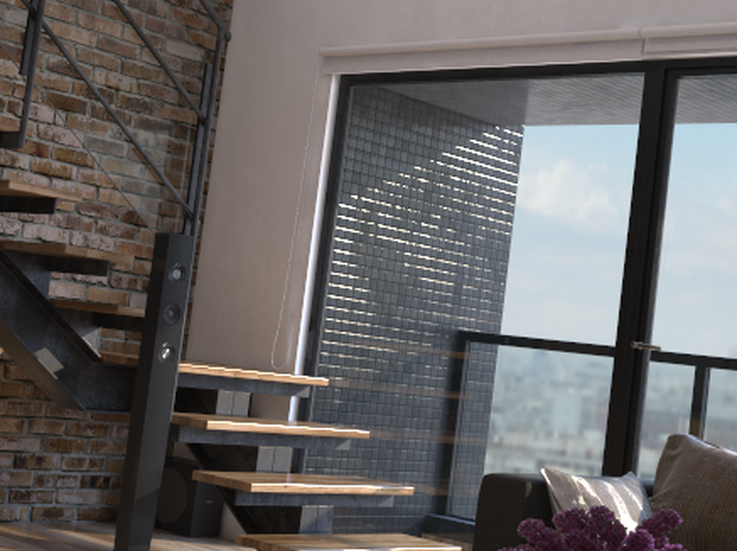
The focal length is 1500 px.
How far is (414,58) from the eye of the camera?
6116 mm

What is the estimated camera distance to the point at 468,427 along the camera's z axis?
5802mm

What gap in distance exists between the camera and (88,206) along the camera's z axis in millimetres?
6379

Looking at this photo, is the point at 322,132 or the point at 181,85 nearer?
the point at 181,85

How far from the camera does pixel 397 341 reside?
6095mm

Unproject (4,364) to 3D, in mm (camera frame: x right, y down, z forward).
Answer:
(-1481, 362, 6114)

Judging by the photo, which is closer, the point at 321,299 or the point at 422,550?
the point at 422,550

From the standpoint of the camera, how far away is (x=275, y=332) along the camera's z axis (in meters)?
6.47

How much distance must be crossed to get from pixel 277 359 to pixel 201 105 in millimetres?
1363

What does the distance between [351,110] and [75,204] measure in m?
1.24

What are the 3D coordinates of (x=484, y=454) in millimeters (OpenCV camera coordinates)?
(444, 681, 5732)

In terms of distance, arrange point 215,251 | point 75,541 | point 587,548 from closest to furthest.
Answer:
point 587,548 < point 75,541 < point 215,251

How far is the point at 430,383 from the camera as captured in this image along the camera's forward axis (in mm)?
5953

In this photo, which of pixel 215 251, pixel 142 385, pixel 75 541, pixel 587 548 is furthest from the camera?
pixel 215 251

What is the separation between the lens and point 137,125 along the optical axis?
5.32 metres

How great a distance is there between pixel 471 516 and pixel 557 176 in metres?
1.34

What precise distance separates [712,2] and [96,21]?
2.16m

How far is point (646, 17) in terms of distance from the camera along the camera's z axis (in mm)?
5400

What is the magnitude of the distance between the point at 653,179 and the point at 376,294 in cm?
136

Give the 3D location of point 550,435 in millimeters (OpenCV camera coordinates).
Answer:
(673, 591, 5545)

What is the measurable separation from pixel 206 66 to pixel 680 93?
174 cm

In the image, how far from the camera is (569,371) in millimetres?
5521

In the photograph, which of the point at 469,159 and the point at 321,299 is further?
the point at 321,299
